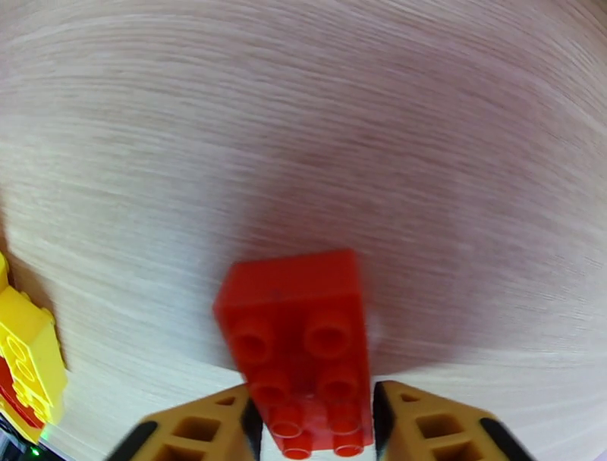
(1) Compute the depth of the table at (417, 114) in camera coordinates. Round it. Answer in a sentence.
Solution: In this image, the depth of the table at (417, 114) is roughly 6 centimetres.
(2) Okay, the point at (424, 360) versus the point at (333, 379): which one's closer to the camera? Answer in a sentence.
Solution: Of the point at (424, 360) and the point at (333, 379), the shallower in depth is the point at (333, 379).
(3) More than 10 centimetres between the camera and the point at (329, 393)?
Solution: no
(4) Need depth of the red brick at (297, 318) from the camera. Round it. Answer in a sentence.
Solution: Looking through the camera, the red brick at (297, 318) is about 6 centimetres away.
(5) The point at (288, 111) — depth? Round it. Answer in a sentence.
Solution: In this image, the depth of the point at (288, 111) is roughly 6 centimetres.
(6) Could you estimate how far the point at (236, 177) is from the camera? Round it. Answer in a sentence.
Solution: The distance between the lens and the point at (236, 177) is 7 centimetres.
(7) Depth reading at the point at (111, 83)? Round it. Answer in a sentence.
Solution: From the viewpoint of this photo, the point at (111, 83) is 6 centimetres away.
